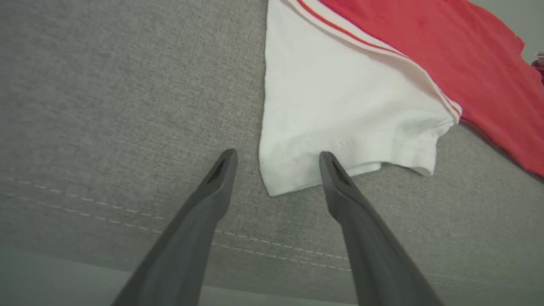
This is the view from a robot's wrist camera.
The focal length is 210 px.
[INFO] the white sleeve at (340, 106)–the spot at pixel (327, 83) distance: 1.6 centimeters
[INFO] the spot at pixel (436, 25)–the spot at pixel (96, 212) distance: 29.7 centimeters
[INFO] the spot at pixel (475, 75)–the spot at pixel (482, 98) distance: 2.8 centimeters
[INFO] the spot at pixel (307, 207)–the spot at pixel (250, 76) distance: 7.5 centimeters
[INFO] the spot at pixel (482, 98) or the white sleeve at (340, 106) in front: the white sleeve at (340, 106)
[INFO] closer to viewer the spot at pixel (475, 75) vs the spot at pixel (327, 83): the spot at pixel (327, 83)
